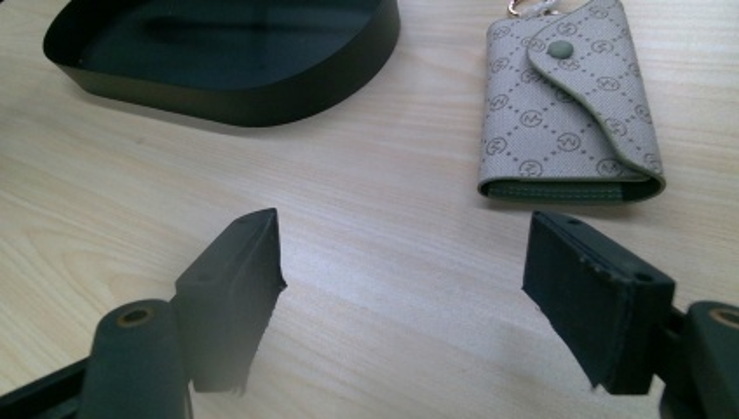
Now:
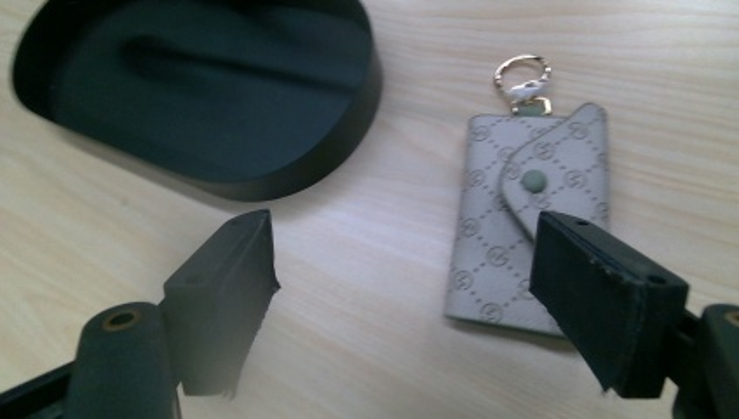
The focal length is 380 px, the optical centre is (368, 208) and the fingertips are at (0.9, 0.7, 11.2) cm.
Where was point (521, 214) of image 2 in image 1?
[551, 74]
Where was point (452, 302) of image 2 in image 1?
[486, 168]
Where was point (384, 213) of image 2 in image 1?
[407, 121]
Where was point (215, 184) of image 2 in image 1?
[223, 95]
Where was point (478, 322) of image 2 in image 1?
[518, 180]
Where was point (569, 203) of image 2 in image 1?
[599, 64]
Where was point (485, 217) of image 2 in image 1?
[513, 90]
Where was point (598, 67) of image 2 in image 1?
out of view
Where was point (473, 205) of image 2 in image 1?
[500, 84]
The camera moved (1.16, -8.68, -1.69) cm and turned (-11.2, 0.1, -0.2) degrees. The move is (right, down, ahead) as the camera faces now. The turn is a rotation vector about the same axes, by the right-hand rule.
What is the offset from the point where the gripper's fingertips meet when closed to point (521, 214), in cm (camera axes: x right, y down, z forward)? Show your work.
In image 1: (551, 74)
Lens distortion: small
Corrected for the turn = (551, 74) rotated by (11.2, -0.1, 0.2) degrees = (568, -16)
Parallax in y = -16 - 214 = -230 px
Pixels from centre = -16 - 208 = -224 px
Depth = (focal length * move down - pixels from centre * move ahead) / parallax = (380 * (-8.68) - (-224) * (-1.69)) / (-230) = (-3298.4 - 378.56) / (-230) = -3676.96 / (-230) = 16.0 cm
Right of the camera = (x - centre x) * depth / focal length = (521 - 368) * 16.0 / 380 = 6.4 cm
Down from the camera = (y - centre y) * depth / focal length = (214 - 208) * 16.0 / 380 = 0.3 cm
From the fingertips = (right, down, depth) - fingertips = (6.4, 0.3, 16.0) - (0.9, 0.7, 11.2) = (5.5, -0.4, 4.8) cm
Is that point where the fingertips would close? no
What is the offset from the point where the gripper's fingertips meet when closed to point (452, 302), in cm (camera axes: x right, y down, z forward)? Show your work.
In image 1: (486, 168)
Lens distortion: small
Corrected for the turn = (486, 168) rotated by (11.2, -0.1, 0.2) degrees = (490, 91)
Parallax in y = 91 - 302 = -211 px
Pixels from centre = 91 - 208 = -117 px
Depth = (focal length * move down - pixels from centre * move ahead) / parallax = (380 * (-8.68) - (-117) * (-1.69)) / (-211) = (-3298.4 - 197.73) / (-211) = -3496.13 / (-211) = 16.6 cm
Right of the camera = (x - centre x) * depth / focal length = (452 - 368) * 16.6 / 380 = 3.7 cm
Down from the camera = (y - centre y) * depth / focal length = (302 - 208) * 16.6 / 380 = 4.1 cm
From the fingertips = (right, down, depth) - fingertips = (3.7, 4.1, 16.6) - (0.9, 0.7, 11.2) = (2.8, 3.4, 5.4) cm
Is that point where the fingertips would close? no
